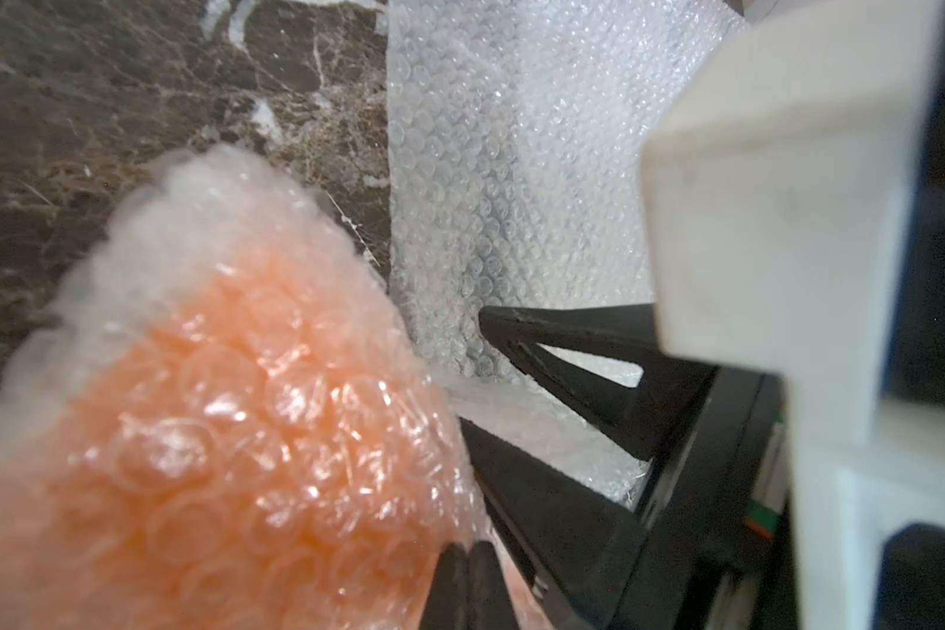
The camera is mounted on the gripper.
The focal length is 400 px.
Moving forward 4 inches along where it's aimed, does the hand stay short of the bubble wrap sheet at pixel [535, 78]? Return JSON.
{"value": true}
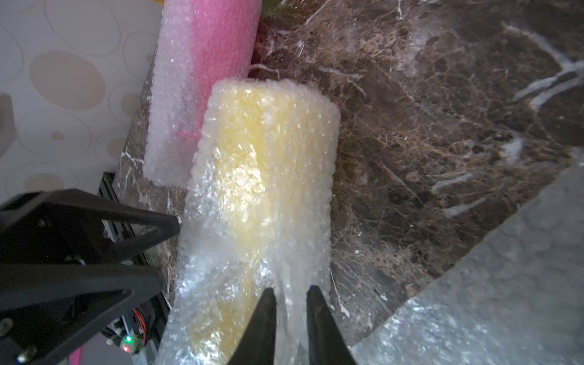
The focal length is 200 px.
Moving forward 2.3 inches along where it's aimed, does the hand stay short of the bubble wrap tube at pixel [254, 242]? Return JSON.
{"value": false}
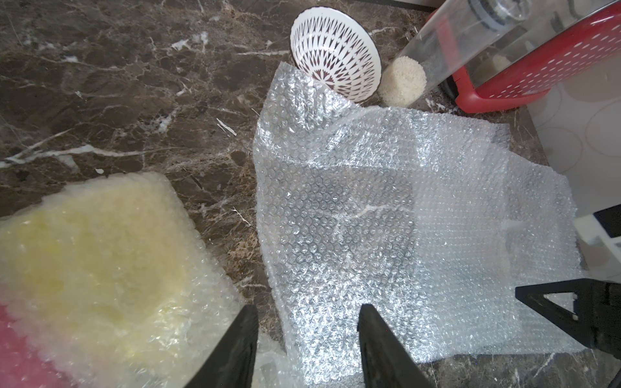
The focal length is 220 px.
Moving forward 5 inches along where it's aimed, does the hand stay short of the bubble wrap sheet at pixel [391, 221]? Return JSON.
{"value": true}
